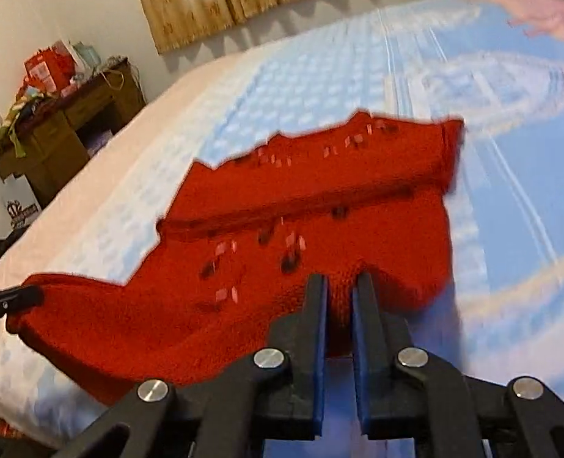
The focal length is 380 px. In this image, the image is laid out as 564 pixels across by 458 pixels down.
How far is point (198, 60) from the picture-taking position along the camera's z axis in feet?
7.963

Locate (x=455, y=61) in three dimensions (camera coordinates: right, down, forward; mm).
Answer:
(326, -316, 609)

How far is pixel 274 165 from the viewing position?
0.537 metres

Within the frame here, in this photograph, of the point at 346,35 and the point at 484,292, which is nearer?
the point at 484,292

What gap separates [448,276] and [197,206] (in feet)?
1.141

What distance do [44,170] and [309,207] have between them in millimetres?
1969

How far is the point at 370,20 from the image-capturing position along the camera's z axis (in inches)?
46.71

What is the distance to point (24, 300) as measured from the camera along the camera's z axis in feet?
0.855

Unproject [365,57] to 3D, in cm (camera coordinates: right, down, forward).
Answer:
(19.2, -40.6, 80.7)

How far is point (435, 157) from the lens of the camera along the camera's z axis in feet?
1.166

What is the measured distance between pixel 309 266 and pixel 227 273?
9.2cm

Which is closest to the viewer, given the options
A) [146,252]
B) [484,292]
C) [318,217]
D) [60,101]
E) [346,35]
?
[484,292]

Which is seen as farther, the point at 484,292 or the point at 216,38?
the point at 216,38

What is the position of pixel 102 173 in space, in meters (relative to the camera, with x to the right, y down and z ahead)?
(-0.477, -0.133, 0.904)

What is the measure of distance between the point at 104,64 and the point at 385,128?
2555mm

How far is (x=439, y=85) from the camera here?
0.555 meters

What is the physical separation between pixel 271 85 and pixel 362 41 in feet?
0.967

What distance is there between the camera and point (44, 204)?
1963mm

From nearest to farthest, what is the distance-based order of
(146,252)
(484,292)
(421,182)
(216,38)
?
(484,292) < (421,182) < (146,252) < (216,38)

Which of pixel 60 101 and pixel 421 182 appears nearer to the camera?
pixel 421 182

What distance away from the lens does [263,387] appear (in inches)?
2.85

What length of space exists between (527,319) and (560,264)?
0.051 metres

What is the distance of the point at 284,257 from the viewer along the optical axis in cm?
35.3
